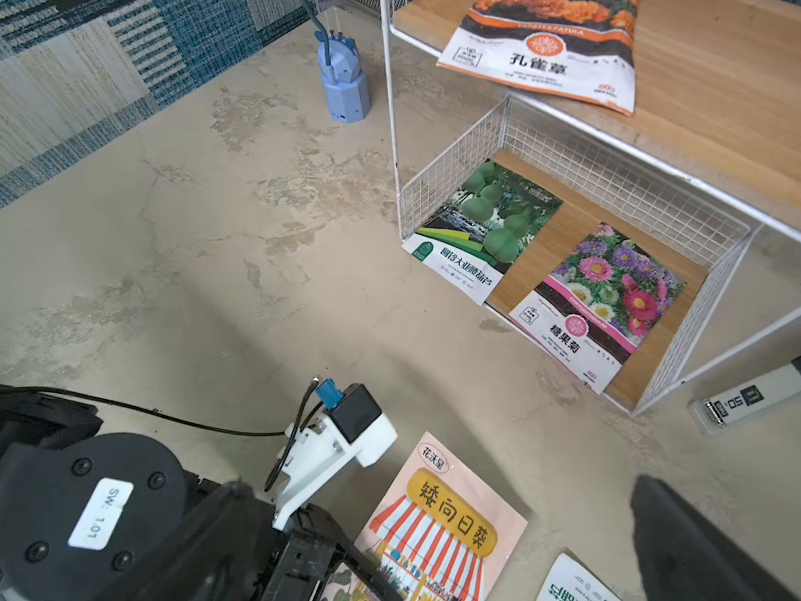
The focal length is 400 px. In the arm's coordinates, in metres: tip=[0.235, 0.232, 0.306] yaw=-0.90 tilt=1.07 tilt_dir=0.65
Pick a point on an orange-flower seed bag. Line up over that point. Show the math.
Orange-flower seed bag: pixel (552, 21)
Where the gripper would land: (431, 556)
Offset right in the picture ≈ 0.070 m
Offset up in the picture ≈ 0.269 m
Picture right, in the arm's axes = (cos(yaw), sin(yaw)) = (cos(-0.90), sin(-0.90)) = (0.622, -0.783)
Picture up, in the arm's axes = (-sin(yaw), cos(yaw)) = (0.783, 0.622)
Move = offset right * picture right + offset up * picture up = 0.070 * (0.622, -0.783) + 0.269 * (0.783, 0.622) = (0.254, 0.113) m
New position = tip + move = (0.235, 0.232) + (0.254, 0.113) = (0.489, 0.345) m
Distance to move = sqrt(0.254^2 + 0.113^2) = 0.278 m
Already lined up (within 0.02 m)? 0.278 >= 0.02, so no
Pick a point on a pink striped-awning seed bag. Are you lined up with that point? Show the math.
Pink striped-awning seed bag: pixel (433, 535)
Where the gripper would land: (431, 556)
Offset right in the picture ≈ 0.001 m
Offset up in the picture ≈ 0.013 m
Picture right, in the arm's axes = (cos(yaw), sin(yaw)) = (cos(-0.90), sin(-0.90)) = (0.622, -0.783)
Picture up, in the arm's axes = (-sin(yaw), cos(yaw)) = (0.783, 0.622)
Move = offset right * picture right + offset up * picture up = 0.001 * (0.622, -0.783) + 0.013 * (0.783, 0.622) = (0.011, 0.007) m
New position = tip + move = (0.235, 0.232) + (0.011, 0.007) = (0.246, 0.239) m
Distance to move = sqrt(0.011^2 + 0.007^2) = 0.013 m
Lined up (within 0.02 m)? 0.013 < 0.02, so yes
